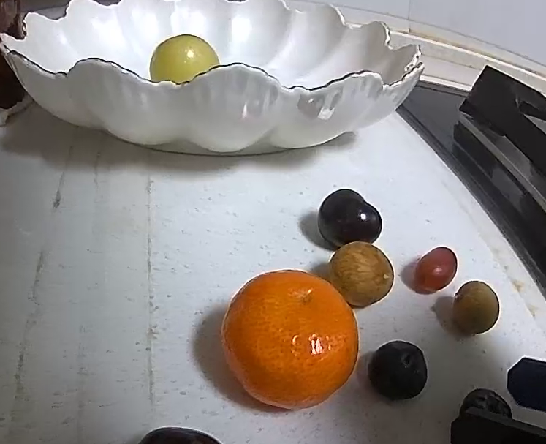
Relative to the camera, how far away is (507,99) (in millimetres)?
341

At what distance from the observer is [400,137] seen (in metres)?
0.332

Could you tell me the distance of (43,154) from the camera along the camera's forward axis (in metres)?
0.255

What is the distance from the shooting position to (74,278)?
17.5cm

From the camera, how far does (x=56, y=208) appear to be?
0.212 m

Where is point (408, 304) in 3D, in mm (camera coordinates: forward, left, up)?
(191, -61, -33)

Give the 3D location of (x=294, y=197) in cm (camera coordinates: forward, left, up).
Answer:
(24.2, -1.2, 1.4)

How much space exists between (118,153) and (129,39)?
0.169 m

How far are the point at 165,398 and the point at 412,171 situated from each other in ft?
0.732

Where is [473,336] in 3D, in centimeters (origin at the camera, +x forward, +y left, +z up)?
(18.4, -9.2, -4.4)

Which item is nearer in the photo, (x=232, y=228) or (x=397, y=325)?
(x=397, y=325)

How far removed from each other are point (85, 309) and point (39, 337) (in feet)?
0.071

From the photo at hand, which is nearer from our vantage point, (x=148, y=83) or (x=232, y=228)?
(x=148, y=83)

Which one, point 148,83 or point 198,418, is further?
point 148,83

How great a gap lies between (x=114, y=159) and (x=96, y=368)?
0.146 m

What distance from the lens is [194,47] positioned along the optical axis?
0.953 feet

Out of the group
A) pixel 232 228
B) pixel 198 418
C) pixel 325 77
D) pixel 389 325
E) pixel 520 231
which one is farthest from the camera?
pixel 325 77

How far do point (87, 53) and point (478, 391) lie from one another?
0.356 m

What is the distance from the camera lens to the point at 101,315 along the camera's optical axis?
16.1 cm

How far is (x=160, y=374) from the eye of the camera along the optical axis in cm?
14.4

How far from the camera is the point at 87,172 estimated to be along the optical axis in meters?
0.241

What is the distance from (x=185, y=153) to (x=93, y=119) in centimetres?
6.1

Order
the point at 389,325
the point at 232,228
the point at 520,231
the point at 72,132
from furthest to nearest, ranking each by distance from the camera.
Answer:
1. the point at 72,132
2. the point at 520,231
3. the point at 232,228
4. the point at 389,325
